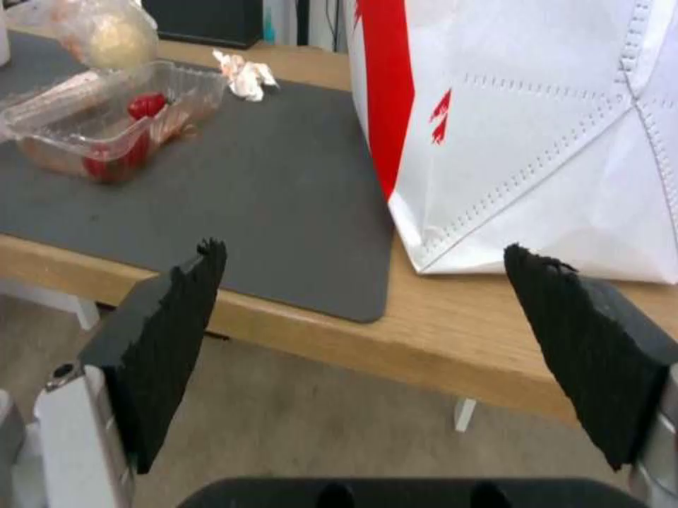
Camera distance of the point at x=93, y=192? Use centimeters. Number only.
27.0
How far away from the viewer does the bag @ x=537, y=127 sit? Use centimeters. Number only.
19.7
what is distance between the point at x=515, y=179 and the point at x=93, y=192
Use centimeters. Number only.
30.8
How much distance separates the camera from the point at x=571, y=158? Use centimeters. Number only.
20.2
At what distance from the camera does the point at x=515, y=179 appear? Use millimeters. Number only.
209
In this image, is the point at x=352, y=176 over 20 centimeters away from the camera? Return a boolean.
True
